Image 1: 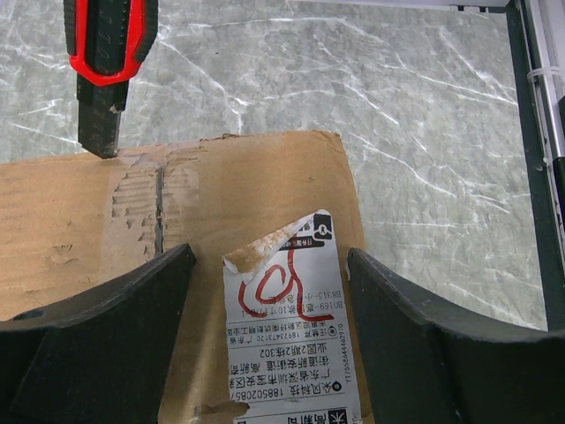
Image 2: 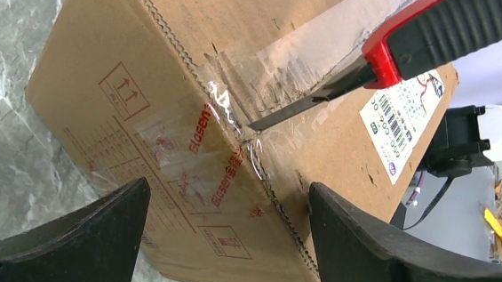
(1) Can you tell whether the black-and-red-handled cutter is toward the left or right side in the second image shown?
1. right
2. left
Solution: 1.
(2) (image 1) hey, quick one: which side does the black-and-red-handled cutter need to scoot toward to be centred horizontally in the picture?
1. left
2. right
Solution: 2.
